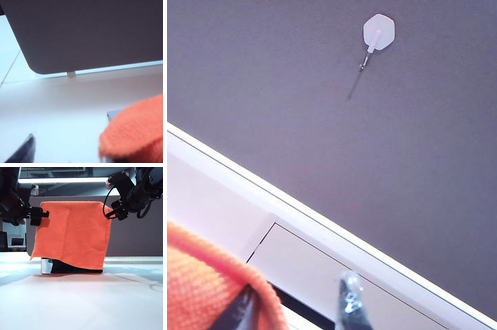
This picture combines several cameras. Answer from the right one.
Prompt: How much distance separates the camera from the surface at (432, 37) (metres)?
Response: 0.292

Prompt: Roughly how far is the surface at (481, 229) from the surface at (410, 43) in the actual scene (metres)?
Response: 0.227

Prompt: How far would I have to move to get from the surface at (432, 37) to the surface at (254, 45) in a straight line (metres)?
Response: 0.183

